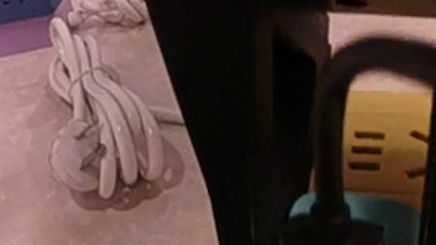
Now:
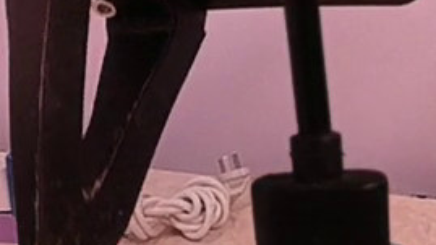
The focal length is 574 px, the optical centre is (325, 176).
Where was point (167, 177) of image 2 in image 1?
out of view
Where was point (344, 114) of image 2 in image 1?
out of view
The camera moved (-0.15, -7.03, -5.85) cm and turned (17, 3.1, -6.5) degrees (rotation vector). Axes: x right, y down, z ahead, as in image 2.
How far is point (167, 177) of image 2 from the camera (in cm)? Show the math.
In image 1: out of view, so can't triangulate
Depth ≈ 66.5 cm
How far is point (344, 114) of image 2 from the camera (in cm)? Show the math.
In image 1: out of view, so can't triangulate
Depth ≈ 71.8 cm
